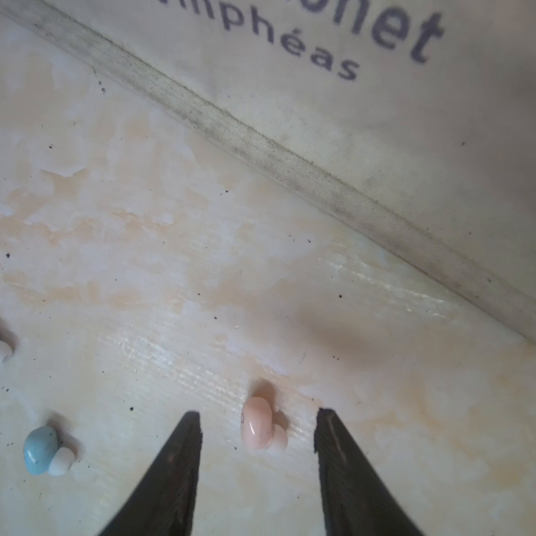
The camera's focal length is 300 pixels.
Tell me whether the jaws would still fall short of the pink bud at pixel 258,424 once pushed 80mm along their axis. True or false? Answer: false
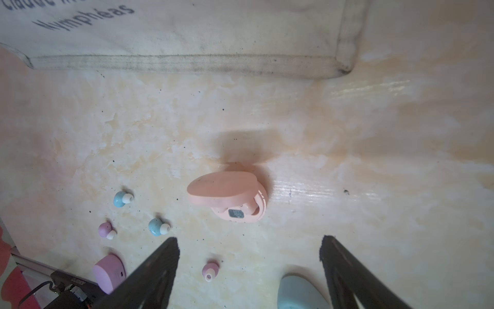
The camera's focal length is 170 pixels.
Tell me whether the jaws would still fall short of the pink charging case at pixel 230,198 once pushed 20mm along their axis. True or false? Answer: true
